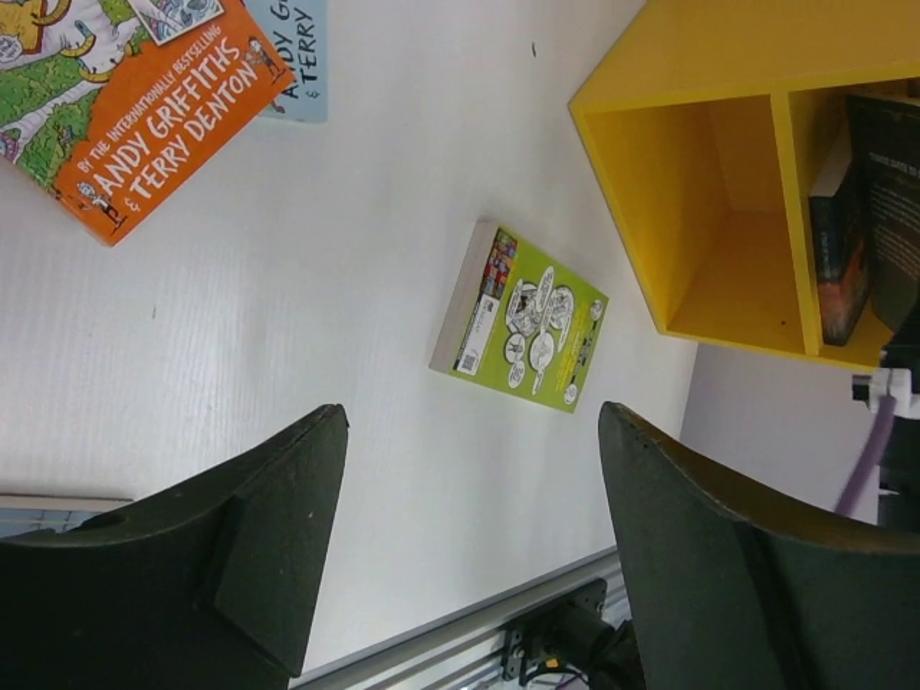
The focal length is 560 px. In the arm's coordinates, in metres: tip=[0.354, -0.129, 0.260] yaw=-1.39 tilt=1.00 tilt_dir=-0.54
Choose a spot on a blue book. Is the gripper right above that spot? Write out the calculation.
Blue book: pixel (292, 25)
Spot straight below the gripper: (169, 325)
Offset right in the picture ~ 0.074 m
Offset up in the picture ~ 0.169 m
Picture right, in the arm's axes = (cos(yaw), sin(yaw)) = (cos(-1.39), sin(-1.39)) = (0.180, -0.984)
Picture up, in the arm's axes = (-sin(yaw), cos(yaw)) = (0.984, 0.180)
Move = offset right * picture right + offset up * picture up = 0.074 * (0.180, -0.984) + 0.169 * (0.984, 0.180) = (0.180, -0.042) m
Goal = tip + move = (0.354, -0.129) + (0.180, -0.042) = (0.534, -0.171) m
Distance to move = sqrt(0.180**2 + (-0.042)**2) = 0.185 m
Lined up (within 0.02 m)? 0.185 >= 0.02, so no
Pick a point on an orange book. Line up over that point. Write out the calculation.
Orange book: pixel (122, 92)
Spot straight below the gripper: (169, 325)
Offset right in the picture ~ -0.023 m
Offset up in the picture ~ 0.113 m
Picture right, in the arm's axes = (cos(yaw), sin(yaw)) = (cos(-1.39), sin(-1.39)) = (0.180, -0.984)
Picture up, in the arm's axes = (-sin(yaw), cos(yaw)) = (0.984, 0.180)
Move = offset right * picture right + offset up * picture up = -0.023 * (0.180, -0.984) + 0.113 * (0.984, 0.180) = (0.107, 0.043) m
Goal = tip + move = (0.354, -0.129) + (0.107, 0.043) = (0.461, -0.086) m
Distance to move = sqrt(0.107**2 + 0.043**2) = 0.115 m
Lined up to begin with (within 0.02 m)? 0.115 >= 0.02, so no
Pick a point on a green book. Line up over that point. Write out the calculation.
Green book: pixel (522, 322)
Spot straight below the gripper: (169, 325)
Offset right in the picture ~ 0.285 m
Offset up in the picture ~ -0.027 m
Picture right, in the arm's axes = (cos(yaw), sin(yaw)) = (cos(-1.39), sin(-1.39)) = (0.180, -0.984)
Picture up, in the arm's axes = (-sin(yaw), cos(yaw)) = (0.984, 0.180)
Move = offset right * picture right + offset up * picture up = 0.285 * (0.180, -0.984) + (-0.027) * (0.984, 0.180) = (0.025, -0.285) m
Goal = tip + move = (0.354, -0.129) + (0.025, -0.285) = (0.379, -0.414) m
Distance to move = sqrt(0.025**2 + (-0.285)**2) = 0.286 m
Lined up to begin with (within 0.02 m)? 0.286 >= 0.02, so no
